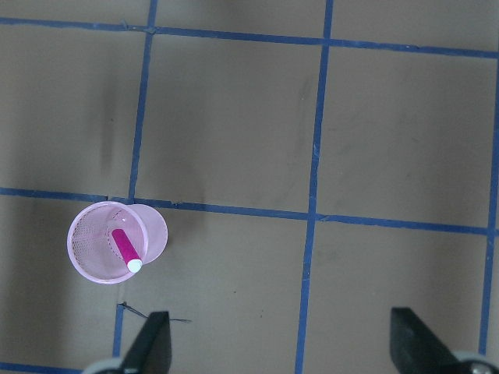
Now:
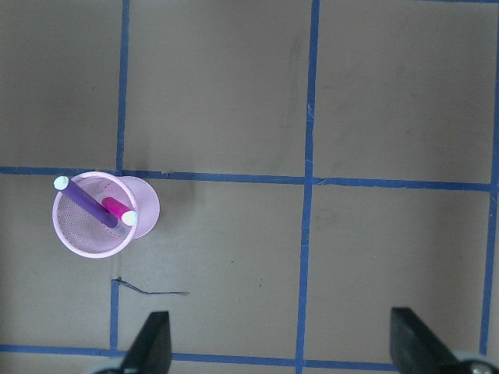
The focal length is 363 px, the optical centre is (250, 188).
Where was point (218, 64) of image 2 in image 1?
[231, 103]
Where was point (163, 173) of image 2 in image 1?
[173, 203]
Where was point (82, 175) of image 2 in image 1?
[97, 204]
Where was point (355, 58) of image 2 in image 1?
[360, 103]
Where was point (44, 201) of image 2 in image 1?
[58, 225]
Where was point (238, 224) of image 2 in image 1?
[242, 256]
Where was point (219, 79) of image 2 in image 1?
[231, 117]
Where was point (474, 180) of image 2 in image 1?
[472, 223]
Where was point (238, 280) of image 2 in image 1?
[240, 310]
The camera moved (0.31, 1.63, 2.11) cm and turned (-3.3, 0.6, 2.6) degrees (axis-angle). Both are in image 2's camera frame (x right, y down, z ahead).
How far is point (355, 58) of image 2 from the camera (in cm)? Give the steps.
Same point in image 1: (360, 103)
Lens distortion: small
With the camera's turn undone = (360, 103) rotated by (3.3, -0.6, -2.6) degrees = (353, 76)
Disparity in y = 76 - 58 = 18 px
Pixels from centre = 76 - 188 = -112 px
Depth = (focal length * move down - pixels from centre * move ahead) / disparity = (363 * 1.63 - (-112) * 2.11) / 18 = (591.69 - (-236.32)) / 18 = 828.01 / 18 = 46.0 cm
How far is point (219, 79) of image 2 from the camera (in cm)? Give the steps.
Same point in image 1: (231, 117)
Lens distortion: small
With the camera's turn undone = (231, 117) rotated by (3.3, -0.6, -2.6) degrees = (223, 96)
Disparity in y = 96 - 79 = 17 px
Pixels from centre = 96 - 188 = -92 px
Depth = (focal length * move down - pixels from centre * move ahead) / disparity = (363 * 1.63 - (-92) * 2.11) / 17 = (591.69 - (-194.12)) / 17 = 785.81 / 17 = 46.2 cm
